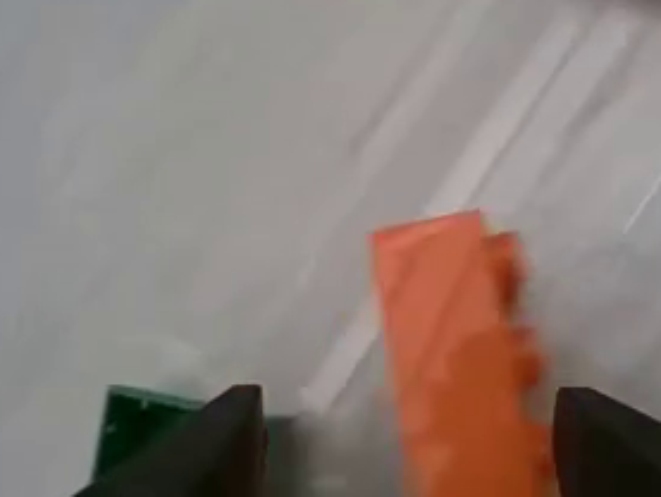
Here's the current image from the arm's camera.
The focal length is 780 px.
What's the depth of point (163, 194) in this frame?

16.9 cm, roughly.

Which one is less deep in the scene, point (602, 149) or point (454, 340)?

I'd say point (454, 340).

What is the distance between the camera and point (22, 144)?

About 18.0 cm.

From the camera, how far is point (144, 63)?

Somewhere near 17.6 cm.

